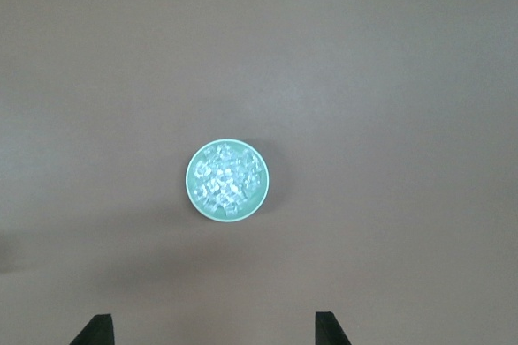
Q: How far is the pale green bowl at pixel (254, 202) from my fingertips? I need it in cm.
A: 39.8 centimetres
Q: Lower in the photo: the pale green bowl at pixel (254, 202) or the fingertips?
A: the fingertips
